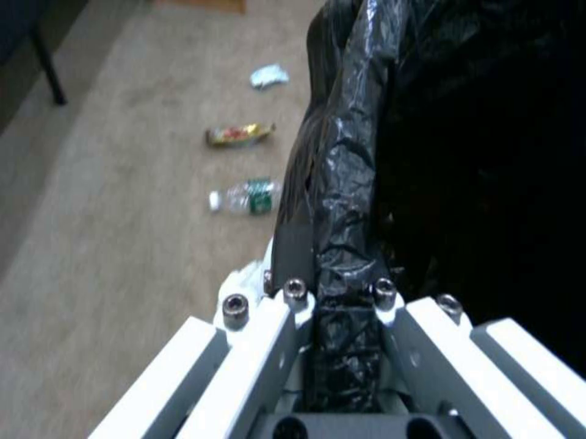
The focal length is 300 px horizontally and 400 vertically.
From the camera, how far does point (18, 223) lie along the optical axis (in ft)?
2.016

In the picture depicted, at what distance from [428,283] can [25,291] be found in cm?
69.0

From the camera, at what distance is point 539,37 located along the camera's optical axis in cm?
16.8

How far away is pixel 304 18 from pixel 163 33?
2.075 feet

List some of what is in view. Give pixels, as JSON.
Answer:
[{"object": "clear green-labelled bottle", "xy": [244, 196]}]

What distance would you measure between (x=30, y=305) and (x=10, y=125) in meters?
0.425

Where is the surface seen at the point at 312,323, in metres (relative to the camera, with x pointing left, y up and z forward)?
(-0.006, -0.025, 0.094)

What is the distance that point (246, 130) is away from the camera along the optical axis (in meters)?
0.861

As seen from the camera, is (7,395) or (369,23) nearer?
(369,23)

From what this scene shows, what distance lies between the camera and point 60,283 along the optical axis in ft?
1.866

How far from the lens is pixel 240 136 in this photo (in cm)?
84.7

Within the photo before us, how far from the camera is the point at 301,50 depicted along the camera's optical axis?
1.215 metres

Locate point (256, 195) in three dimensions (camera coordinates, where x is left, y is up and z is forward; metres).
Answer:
(0.087, 0.041, 0.698)

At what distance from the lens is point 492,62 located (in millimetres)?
181

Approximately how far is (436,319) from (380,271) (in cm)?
2.4

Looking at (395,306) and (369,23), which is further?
(369,23)

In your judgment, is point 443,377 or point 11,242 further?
point 11,242

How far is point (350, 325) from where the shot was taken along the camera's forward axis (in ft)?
0.300
